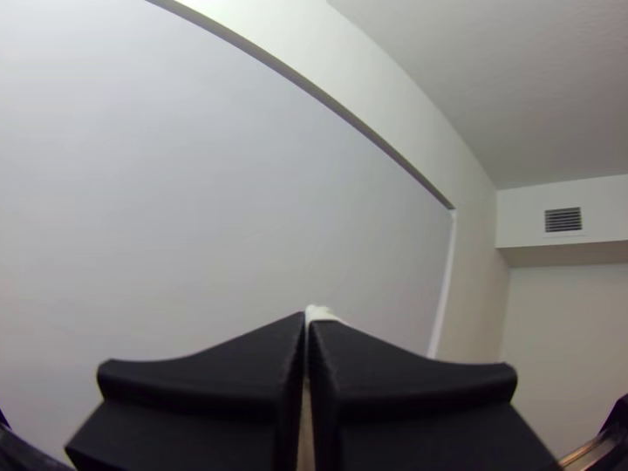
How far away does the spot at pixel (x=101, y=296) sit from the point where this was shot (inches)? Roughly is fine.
17 inches
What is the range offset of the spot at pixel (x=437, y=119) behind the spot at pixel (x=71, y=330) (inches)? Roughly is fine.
31 inches
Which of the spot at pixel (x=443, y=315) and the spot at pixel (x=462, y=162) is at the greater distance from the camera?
The spot at pixel (x=462, y=162)
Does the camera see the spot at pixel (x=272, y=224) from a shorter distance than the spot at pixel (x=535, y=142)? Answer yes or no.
Yes
